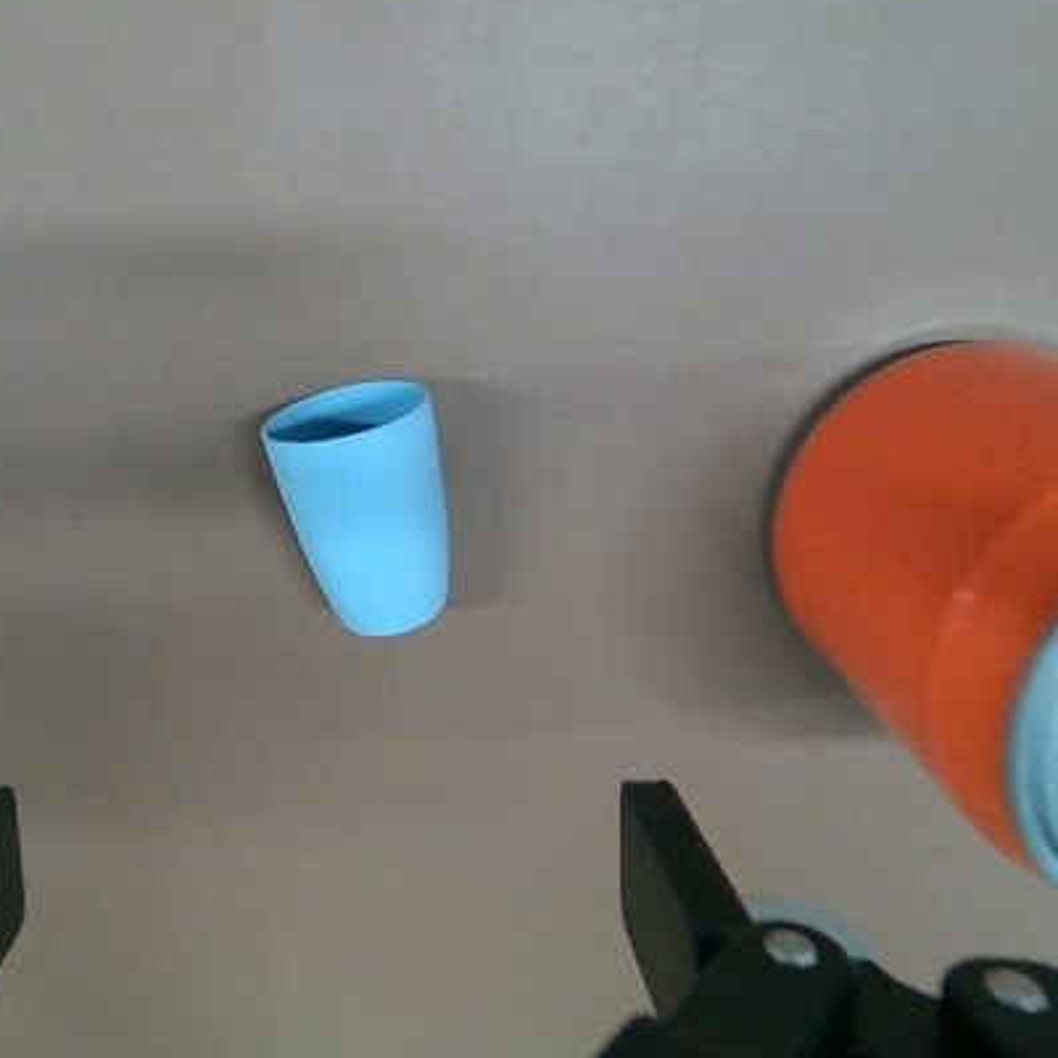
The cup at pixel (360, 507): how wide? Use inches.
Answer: 2.8
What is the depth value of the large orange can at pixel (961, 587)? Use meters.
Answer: 0.346
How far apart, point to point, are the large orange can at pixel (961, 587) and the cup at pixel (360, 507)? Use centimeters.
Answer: 23.3
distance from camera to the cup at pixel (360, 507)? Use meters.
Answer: 0.448
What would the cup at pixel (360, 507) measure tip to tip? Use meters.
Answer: 0.122
